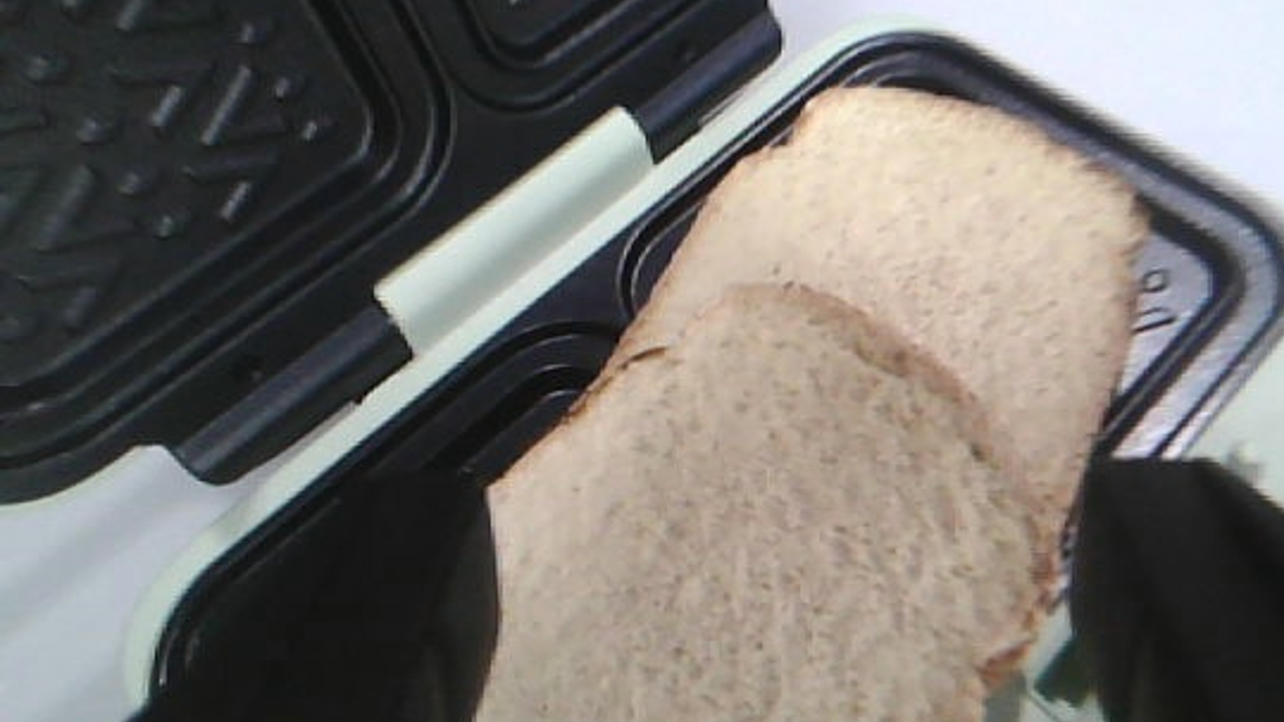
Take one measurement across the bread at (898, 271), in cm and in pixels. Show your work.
Real span ~ 10.0 cm
Edges: (709, 200), (1124, 356)
Apparent span = sqrt((1124 - 709)**2 + (356 - 200)**2) = 443 px
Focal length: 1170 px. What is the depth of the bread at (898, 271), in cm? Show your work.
Distance from the camera = focal length * real span / apparent span = 1170 * 10.0 / 443 = 26.4 cm
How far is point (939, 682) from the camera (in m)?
0.192
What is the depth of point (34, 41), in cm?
20.6
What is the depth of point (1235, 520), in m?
0.093
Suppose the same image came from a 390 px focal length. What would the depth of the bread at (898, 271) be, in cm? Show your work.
Distance from the camera = focal length * real span / apparent span = 390 * 10.0 / 443 = 8.8 cm
